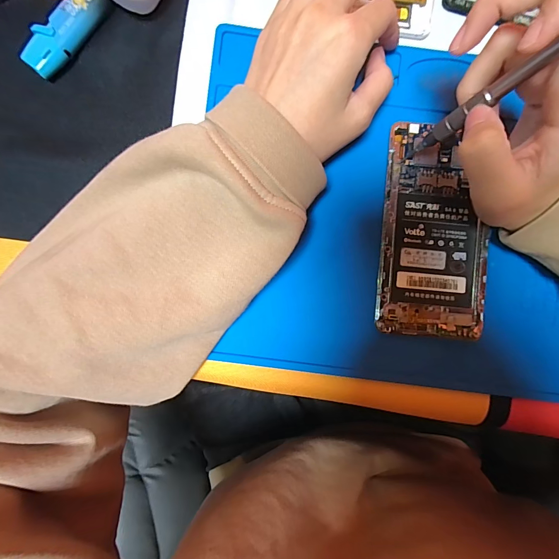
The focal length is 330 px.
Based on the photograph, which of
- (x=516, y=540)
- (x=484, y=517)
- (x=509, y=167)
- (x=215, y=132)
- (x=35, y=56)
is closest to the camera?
(x=509, y=167)

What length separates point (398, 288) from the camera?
223mm

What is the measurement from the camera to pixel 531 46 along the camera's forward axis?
0.410ft

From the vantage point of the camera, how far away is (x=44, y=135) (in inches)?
9.13

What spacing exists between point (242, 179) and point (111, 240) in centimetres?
7.9

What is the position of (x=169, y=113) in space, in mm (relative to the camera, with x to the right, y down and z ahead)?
(-76, -115, 231)

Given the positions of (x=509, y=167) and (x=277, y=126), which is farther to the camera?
(x=277, y=126)

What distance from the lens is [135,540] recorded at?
1.361ft

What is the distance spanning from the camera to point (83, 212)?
0.666 ft

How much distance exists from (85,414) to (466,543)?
11.79 inches

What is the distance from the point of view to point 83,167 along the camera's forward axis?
23.1cm

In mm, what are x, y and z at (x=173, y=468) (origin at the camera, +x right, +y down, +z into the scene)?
(-152, 270, 476)

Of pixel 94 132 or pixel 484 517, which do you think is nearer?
pixel 94 132

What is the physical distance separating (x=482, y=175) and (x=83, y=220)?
21.6 centimetres

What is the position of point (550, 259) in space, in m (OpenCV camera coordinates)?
(0.162, -0.012, 0.198)

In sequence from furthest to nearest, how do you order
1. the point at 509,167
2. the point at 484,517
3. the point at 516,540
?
the point at 484,517, the point at 516,540, the point at 509,167

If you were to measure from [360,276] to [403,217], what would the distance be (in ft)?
0.162

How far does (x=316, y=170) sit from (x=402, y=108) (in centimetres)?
9.0

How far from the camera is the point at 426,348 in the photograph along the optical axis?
225mm

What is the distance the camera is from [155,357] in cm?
19.7

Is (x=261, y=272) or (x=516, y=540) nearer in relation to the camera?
(x=261, y=272)

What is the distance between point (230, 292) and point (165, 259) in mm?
41

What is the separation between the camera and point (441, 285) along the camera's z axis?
22.2 cm
